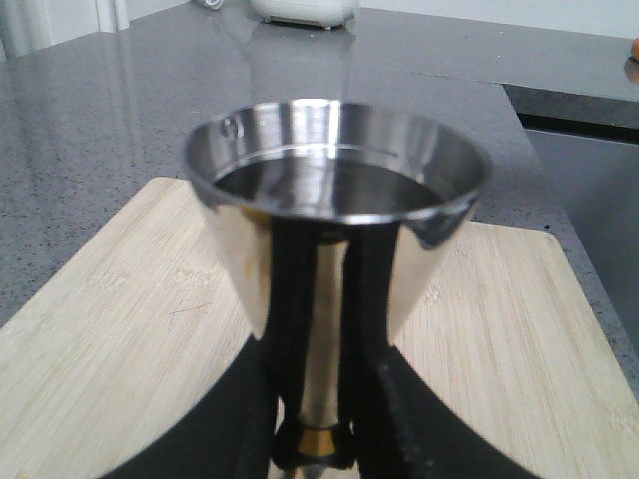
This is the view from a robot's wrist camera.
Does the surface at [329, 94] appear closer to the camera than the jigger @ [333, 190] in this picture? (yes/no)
no
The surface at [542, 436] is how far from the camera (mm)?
That's 194 millimetres.
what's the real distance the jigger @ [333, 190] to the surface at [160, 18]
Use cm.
I get 91.6 centimetres.
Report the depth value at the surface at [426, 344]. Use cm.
Around 23.1 centimetres.
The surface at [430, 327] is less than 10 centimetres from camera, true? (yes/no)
no
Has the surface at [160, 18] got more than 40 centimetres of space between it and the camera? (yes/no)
yes
